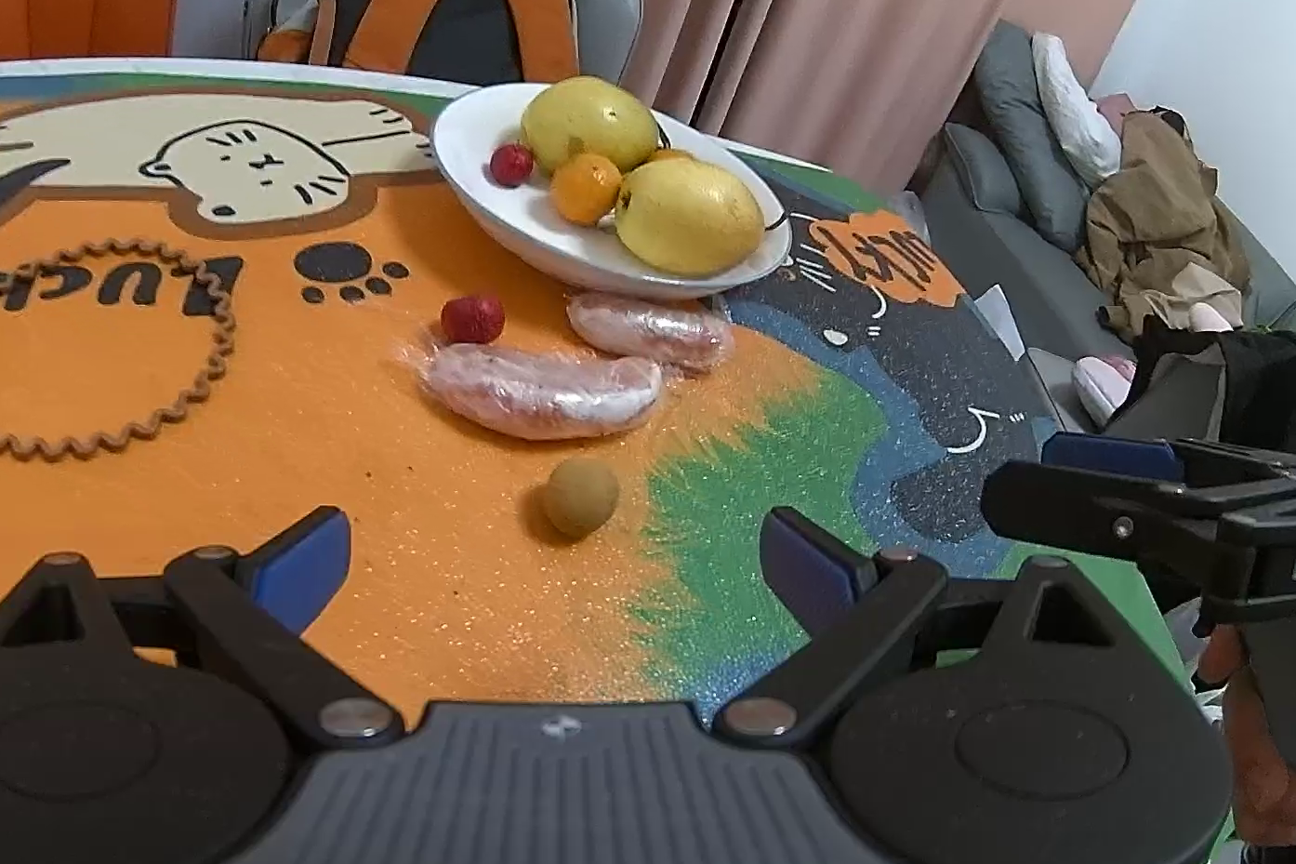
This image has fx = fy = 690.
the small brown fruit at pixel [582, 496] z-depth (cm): 23.3
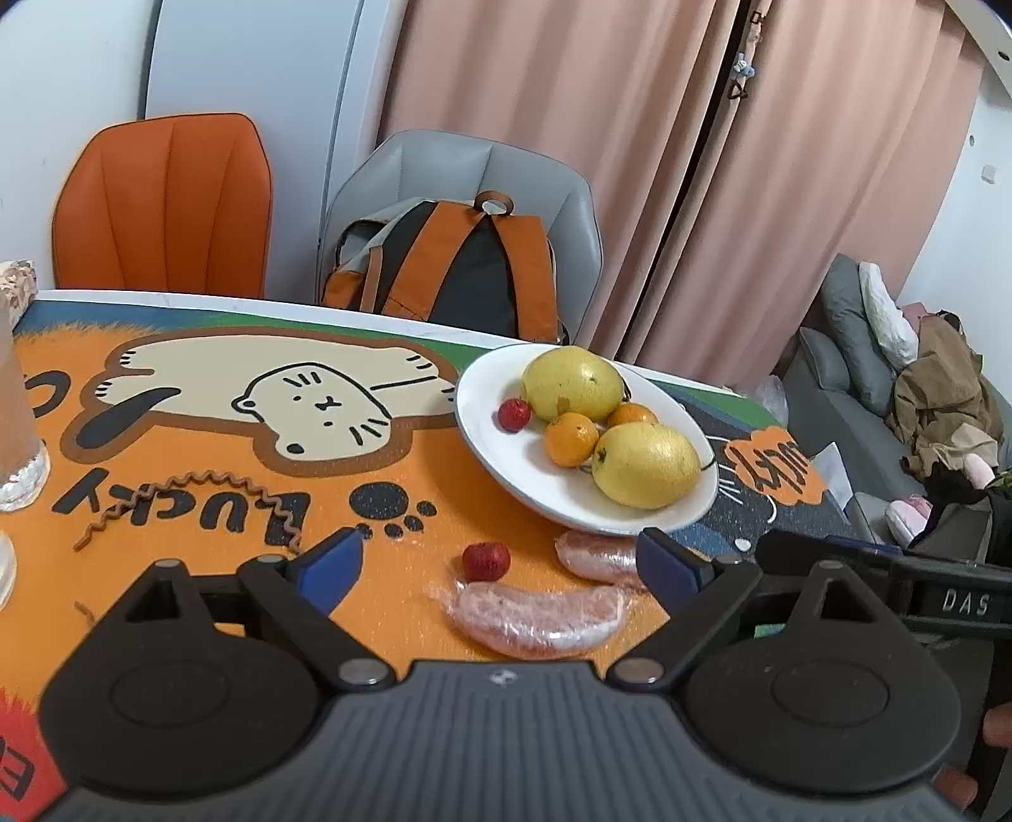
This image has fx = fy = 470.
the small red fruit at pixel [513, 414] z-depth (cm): 35.1
